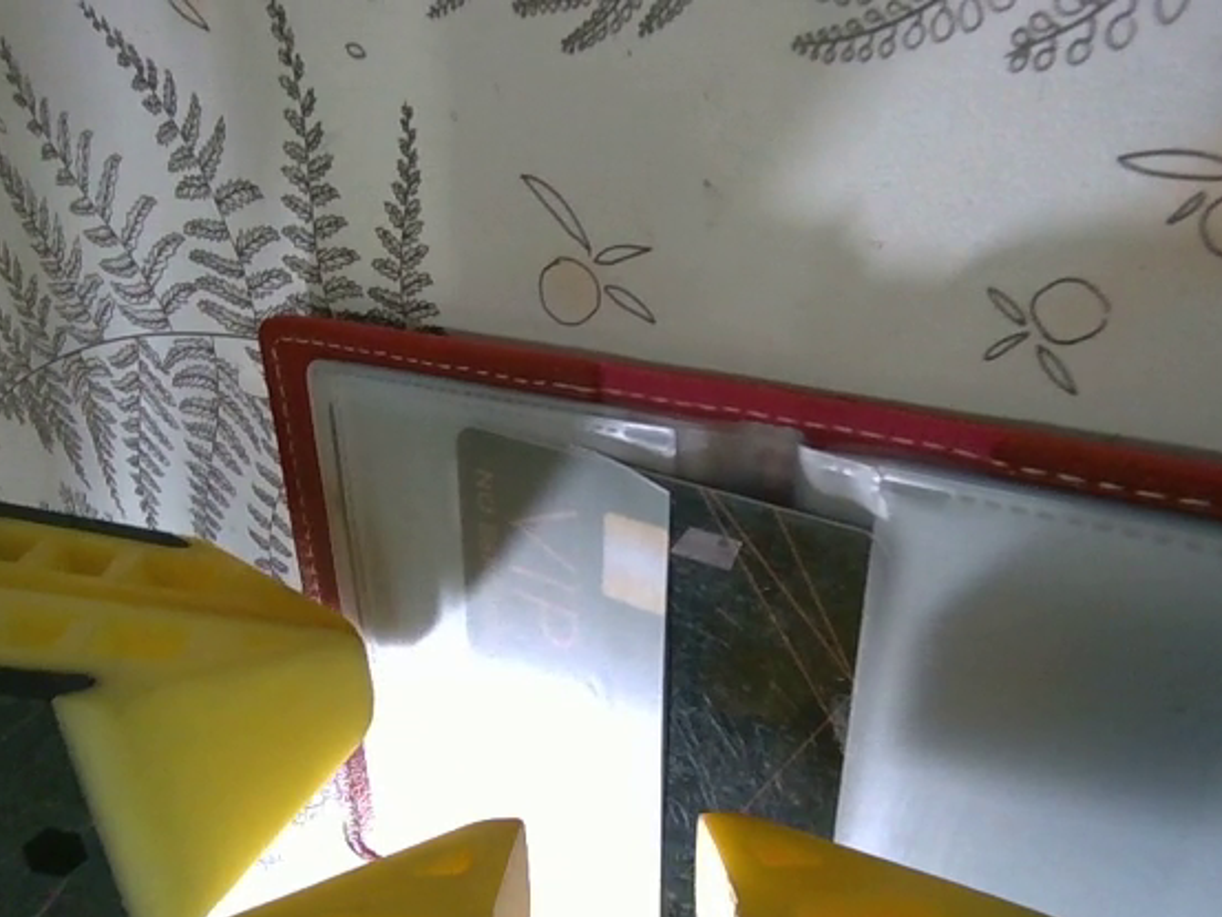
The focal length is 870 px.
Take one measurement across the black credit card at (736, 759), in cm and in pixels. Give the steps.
True size ≈ 2.3 cm
Edge pixels: (664, 759), (841, 761)
Size in the image = √((841 - 664)² + (761 - 759)²) = 177 px
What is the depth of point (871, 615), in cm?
9.1
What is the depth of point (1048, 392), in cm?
7.6
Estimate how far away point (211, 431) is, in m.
0.154
